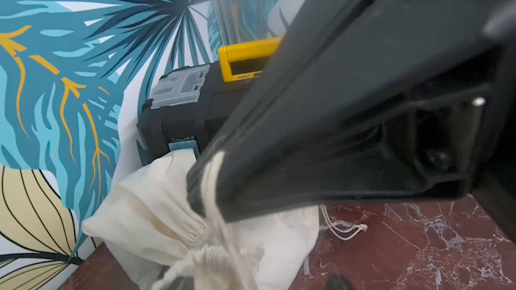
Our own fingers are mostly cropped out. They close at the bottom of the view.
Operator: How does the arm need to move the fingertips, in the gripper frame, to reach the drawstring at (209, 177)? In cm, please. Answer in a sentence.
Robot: The drawstring at (209, 177) is 1.4cm left, 4.0cm up and 0.2cm forward.
